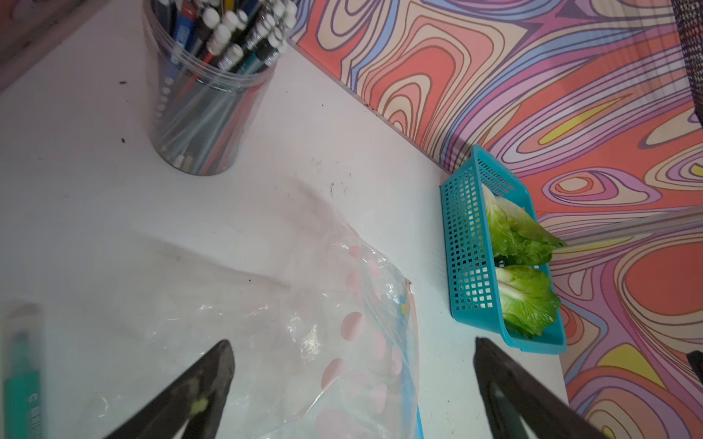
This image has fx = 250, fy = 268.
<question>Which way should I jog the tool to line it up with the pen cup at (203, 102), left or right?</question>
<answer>Left.</answer>
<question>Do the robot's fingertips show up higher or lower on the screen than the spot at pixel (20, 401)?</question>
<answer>Higher.</answer>
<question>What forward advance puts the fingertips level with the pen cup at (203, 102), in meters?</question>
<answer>0.136 meters.</answer>
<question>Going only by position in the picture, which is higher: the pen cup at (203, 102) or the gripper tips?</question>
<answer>The pen cup at (203, 102).</answer>
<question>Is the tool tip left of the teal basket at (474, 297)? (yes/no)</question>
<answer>Yes.</answer>
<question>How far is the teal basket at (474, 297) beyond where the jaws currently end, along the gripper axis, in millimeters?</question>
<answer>253 millimeters.</answer>
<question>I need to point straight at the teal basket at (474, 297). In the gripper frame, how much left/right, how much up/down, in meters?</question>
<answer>Right by 0.209 meters / down by 0.220 meters.</answer>
